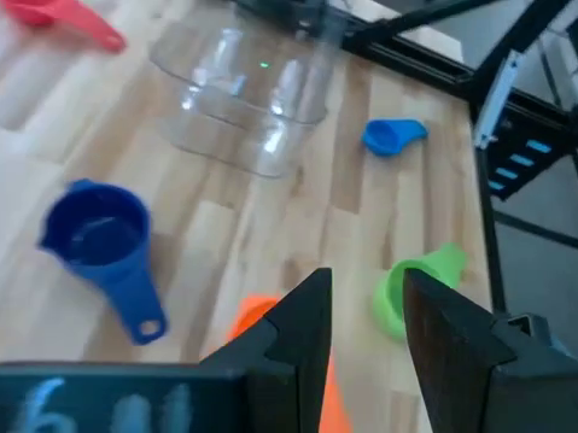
left or right the purple-blue measuring cup seen at (97, 222) = left
the green cup seen at (443, 263) lateral offset from jaws (millimetres; use signs: + is right) = 105
fingertips to the green cup seen at (443, 263) along approach axis (millimetres) = 287
gripper advance to level with the purple-blue measuring cup seen at (97, 222) (millimetres) = 230
